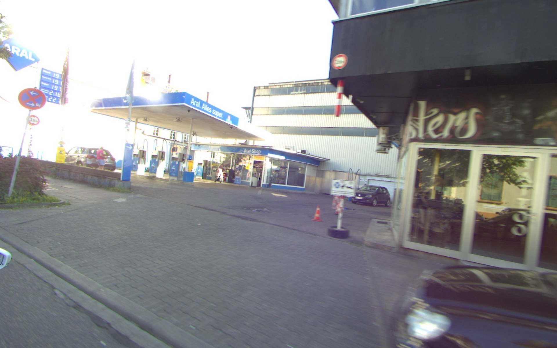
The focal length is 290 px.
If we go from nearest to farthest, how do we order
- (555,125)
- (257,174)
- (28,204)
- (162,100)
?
(555,125)
(28,204)
(162,100)
(257,174)

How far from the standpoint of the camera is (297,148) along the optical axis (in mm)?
30175

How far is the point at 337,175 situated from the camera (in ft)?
91.5

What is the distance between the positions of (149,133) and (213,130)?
22938 mm

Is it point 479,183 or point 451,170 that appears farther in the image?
point 451,170

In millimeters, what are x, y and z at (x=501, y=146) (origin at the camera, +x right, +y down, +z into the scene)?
(4192, -636, 5419)

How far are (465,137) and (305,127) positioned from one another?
80.5 ft

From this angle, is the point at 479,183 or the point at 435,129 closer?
the point at 479,183

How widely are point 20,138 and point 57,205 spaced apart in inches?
945

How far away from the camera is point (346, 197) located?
7.17 meters

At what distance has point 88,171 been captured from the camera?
12.9m

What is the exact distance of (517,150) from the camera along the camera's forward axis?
530 cm

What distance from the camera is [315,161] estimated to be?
28.3m

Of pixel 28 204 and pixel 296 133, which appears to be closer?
pixel 28 204

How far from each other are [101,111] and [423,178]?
64.8 feet

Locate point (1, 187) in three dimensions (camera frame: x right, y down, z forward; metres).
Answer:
(-7.14, 0.15, 7.34)

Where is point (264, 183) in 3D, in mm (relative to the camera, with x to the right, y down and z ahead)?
(-1226, 122, 23416)

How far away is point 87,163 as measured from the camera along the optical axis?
613 inches

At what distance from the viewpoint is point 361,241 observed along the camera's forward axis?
7.02 m

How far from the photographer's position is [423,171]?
37.2 ft

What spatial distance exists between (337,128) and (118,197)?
21.9 m

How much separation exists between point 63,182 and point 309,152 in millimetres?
21017

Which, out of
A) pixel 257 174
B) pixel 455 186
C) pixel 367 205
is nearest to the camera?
pixel 455 186
